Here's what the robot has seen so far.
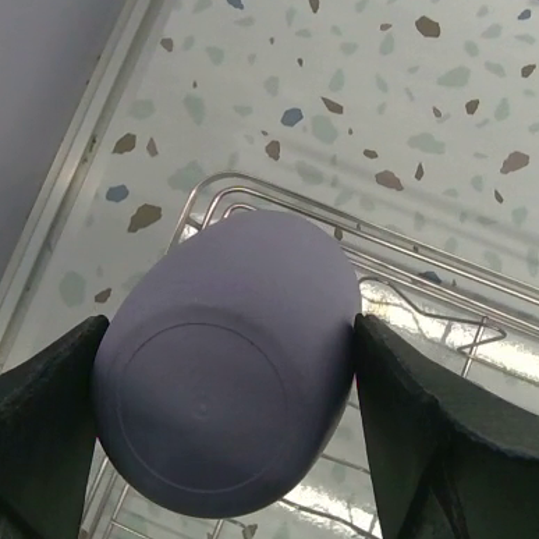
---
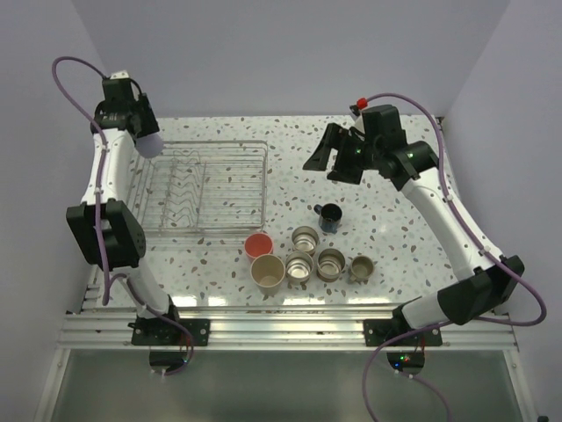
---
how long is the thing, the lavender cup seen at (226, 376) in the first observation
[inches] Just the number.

3.3

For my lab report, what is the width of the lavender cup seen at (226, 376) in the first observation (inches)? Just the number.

2.1

